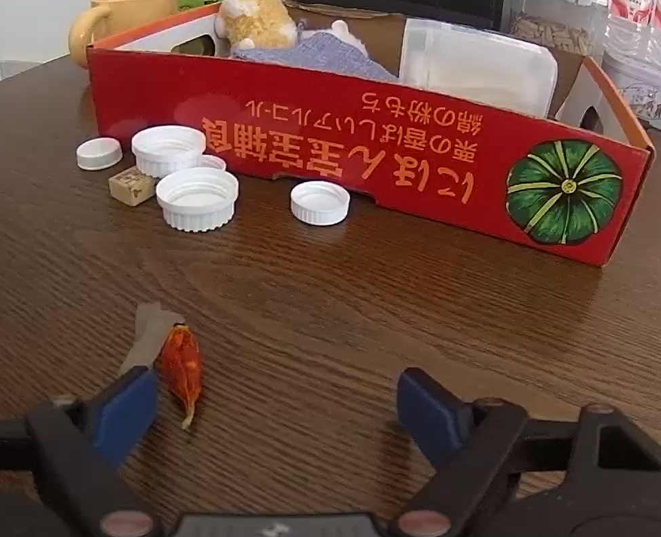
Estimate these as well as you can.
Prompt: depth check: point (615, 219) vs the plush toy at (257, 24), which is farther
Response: the plush toy at (257, 24)

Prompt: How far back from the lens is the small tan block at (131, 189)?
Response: 25.1 centimeters

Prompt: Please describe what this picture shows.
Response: A gripper with blue pads reaches over a dark wooden table holding a dried orange-red pod, several white caps and a small tan block, with a red box with upside-down Japanese writing behind them.

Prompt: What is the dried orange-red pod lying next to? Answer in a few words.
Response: A flat grayish-tan scrap

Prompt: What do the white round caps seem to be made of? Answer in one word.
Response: Plastic

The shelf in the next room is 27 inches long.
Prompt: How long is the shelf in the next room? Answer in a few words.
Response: 27 inches

